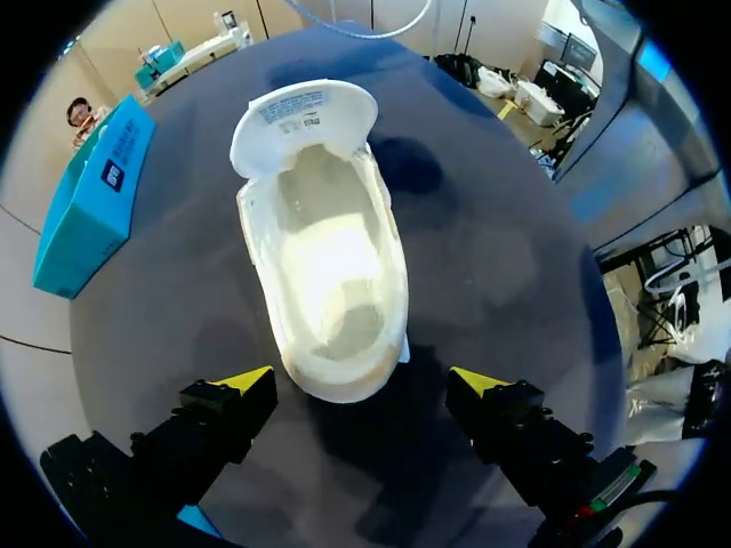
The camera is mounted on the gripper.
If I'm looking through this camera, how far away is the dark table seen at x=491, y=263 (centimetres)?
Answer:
22.5 centimetres
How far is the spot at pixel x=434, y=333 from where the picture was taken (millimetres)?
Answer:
209 millimetres
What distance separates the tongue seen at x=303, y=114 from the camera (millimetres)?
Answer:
95 millimetres
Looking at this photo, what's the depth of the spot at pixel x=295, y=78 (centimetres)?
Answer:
32.8 centimetres
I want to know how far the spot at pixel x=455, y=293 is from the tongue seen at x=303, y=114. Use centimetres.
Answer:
19.4 centimetres
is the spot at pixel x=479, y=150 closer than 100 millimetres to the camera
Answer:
Nope
